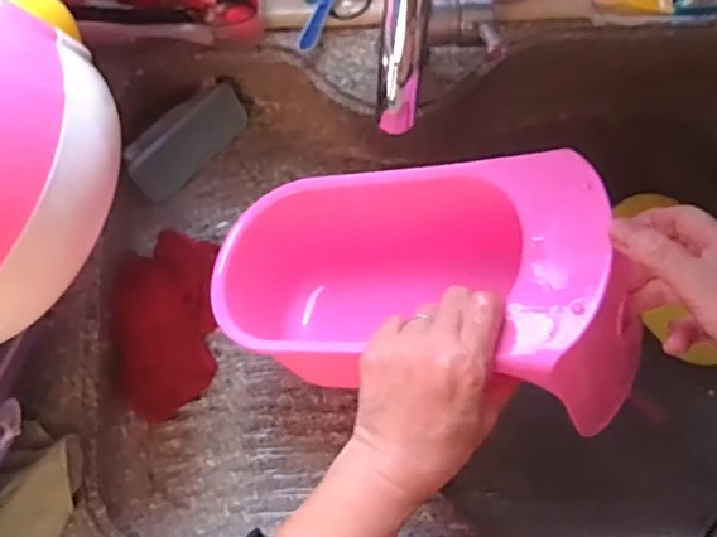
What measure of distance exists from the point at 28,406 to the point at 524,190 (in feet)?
1.502

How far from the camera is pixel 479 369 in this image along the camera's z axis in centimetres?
41.7

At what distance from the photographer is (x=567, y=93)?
0.828m

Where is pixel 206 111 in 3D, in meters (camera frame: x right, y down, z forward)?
(-0.156, -0.161, 0.742)

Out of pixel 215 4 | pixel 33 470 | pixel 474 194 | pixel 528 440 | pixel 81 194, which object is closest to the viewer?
pixel 81 194

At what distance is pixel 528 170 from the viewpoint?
0.486m

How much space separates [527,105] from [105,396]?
548 millimetres

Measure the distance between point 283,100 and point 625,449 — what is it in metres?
0.522

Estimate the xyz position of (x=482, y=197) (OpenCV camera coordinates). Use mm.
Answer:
(87, -50, 504)

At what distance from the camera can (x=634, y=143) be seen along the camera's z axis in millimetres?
855

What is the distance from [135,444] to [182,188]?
10.64 inches

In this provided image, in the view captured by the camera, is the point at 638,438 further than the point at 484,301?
Yes

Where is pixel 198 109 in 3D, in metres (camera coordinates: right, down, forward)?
(-0.162, -0.162, 0.736)

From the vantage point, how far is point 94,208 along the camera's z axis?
1.367 feet

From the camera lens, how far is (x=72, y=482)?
610mm

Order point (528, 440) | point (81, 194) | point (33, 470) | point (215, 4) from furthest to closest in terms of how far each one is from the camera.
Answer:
point (528, 440) > point (215, 4) > point (33, 470) > point (81, 194)

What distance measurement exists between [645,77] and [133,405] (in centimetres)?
64.2

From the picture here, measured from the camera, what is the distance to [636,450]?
2.516 feet

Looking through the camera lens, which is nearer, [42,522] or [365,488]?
[365,488]

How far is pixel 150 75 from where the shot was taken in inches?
28.23

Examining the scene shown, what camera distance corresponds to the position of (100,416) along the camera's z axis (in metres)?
0.649

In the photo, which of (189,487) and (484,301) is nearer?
(484,301)

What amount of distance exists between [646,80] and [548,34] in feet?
0.542
